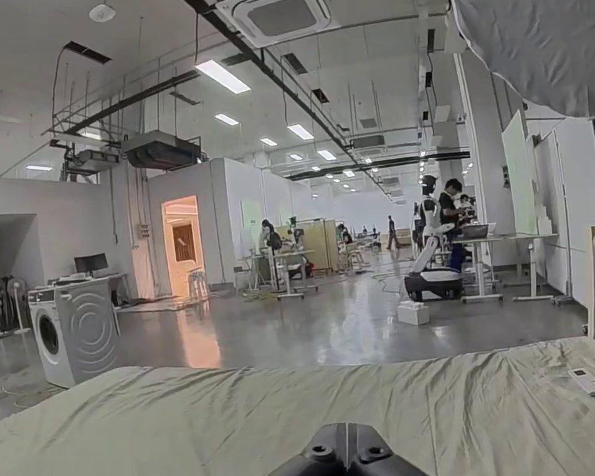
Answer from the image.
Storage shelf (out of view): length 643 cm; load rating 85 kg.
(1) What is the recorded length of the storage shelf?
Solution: The recorded length of the storage shelf is 643 cm.
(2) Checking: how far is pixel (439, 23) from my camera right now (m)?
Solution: Around 5.73 metres.
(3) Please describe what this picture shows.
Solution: The picture shows a spacious indoor work area with a fabric-covered surface in the foreground, a white front-loading machine on the left, and people and robots near tables in the background.
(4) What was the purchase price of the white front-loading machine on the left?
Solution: The photo cannot show its price.
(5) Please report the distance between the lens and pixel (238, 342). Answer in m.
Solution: Around 3.56 metres.
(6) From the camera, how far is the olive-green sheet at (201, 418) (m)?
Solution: Around 0.87 metres.
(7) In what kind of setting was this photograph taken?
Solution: A large indoor workspace.
